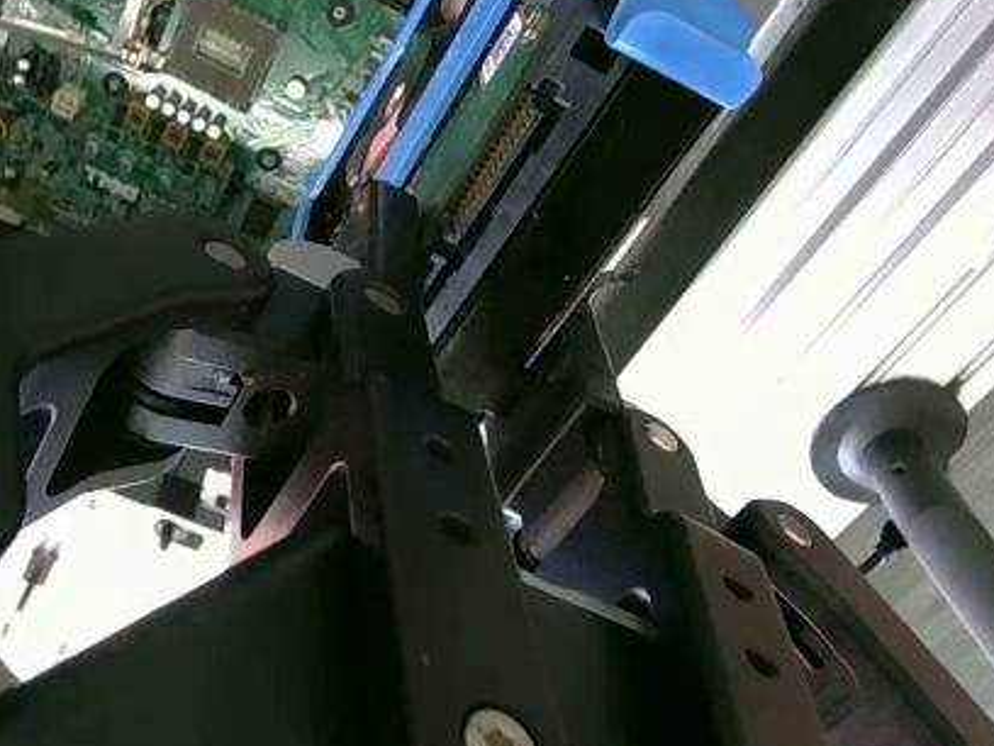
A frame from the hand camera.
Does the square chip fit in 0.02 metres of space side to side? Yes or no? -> no
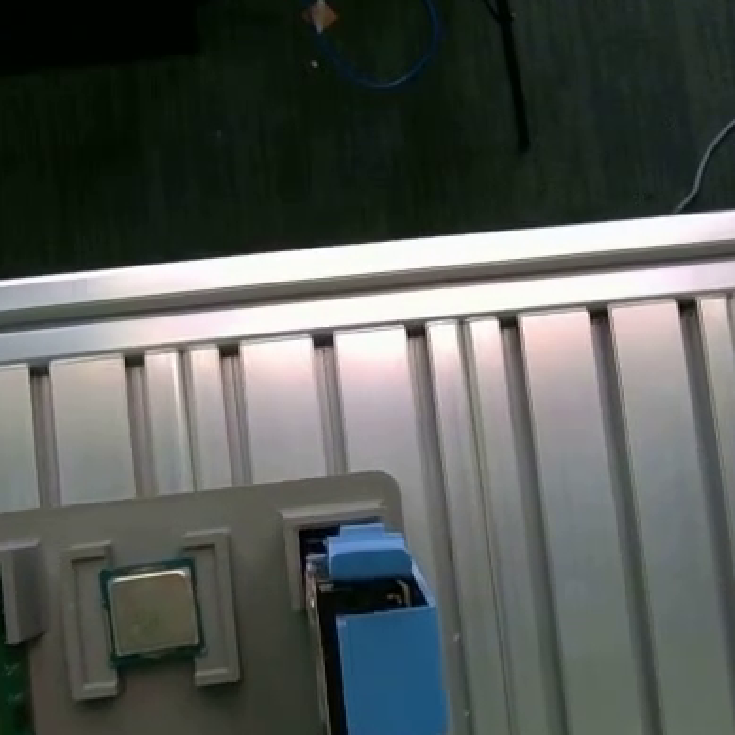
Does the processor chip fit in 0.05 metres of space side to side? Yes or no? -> yes
